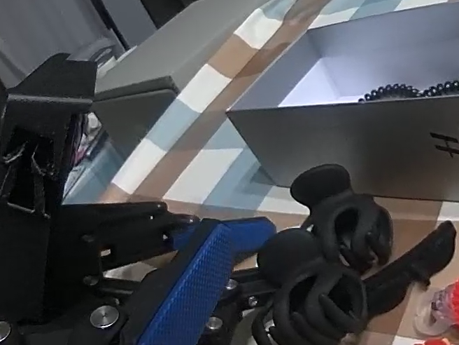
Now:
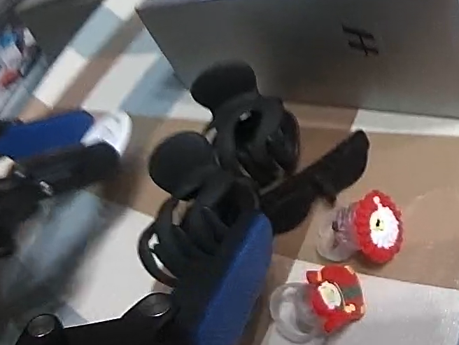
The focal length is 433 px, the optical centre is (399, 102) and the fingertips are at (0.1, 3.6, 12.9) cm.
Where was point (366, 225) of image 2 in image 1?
out of view
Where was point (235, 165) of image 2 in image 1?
[337, 257]
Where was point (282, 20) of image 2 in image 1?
[371, 127]
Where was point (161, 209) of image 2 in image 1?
[275, 296]
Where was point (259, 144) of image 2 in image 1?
[358, 237]
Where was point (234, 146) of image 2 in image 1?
[335, 239]
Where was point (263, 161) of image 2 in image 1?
[362, 252]
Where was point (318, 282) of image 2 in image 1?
out of view
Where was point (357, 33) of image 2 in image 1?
[443, 138]
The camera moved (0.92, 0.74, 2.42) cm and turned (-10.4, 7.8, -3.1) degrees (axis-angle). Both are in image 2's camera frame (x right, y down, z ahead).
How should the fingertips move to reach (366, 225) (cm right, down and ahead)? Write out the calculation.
Match in image 1: out of view, so can't triangulate
Depth ≈ 13.2 cm
Right of the camera ≈ -1.0 cm
Down from the camera ≈ 3.9 cm
From the fingertips = (right, down, depth) - fingertips = (-1.0, 3.9, 13.2) - (0.1, 3.6, 12.9) = (-1.1, 0.3, 0.3) cm
Between the fingers? yes
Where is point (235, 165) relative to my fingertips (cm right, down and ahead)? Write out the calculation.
Match in image 1: (337, 257)
Lens distortion: too large to triangulate
Depth ≈ 15.6 cm
Right of the camera ≈ -6.3 cm
Down from the camera ≈ 2.4 cm
From the fingertips = (right, down, depth) - fingertips = (-6.3, 2.4, 15.6) - (0.1, 3.6, 12.9) = (-6.4, -1.2, 2.7) cm
Between the fingers? no
